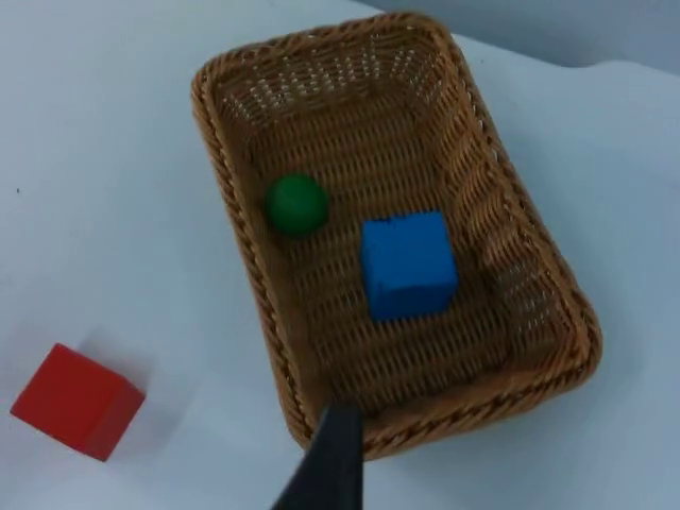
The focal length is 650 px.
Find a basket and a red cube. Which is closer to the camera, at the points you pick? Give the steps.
Basket: at (364, 105), depth ~ 50.1 cm
Red cube: at (77, 401), depth ~ 37.3 cm
Compare the depths: 37.3 < 50.1
Closer to the camera: red cube
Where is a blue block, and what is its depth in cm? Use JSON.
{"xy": [407, 254], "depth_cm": 39.1}
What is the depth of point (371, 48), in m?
0.47
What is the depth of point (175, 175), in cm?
49.0
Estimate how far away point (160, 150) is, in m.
0.50
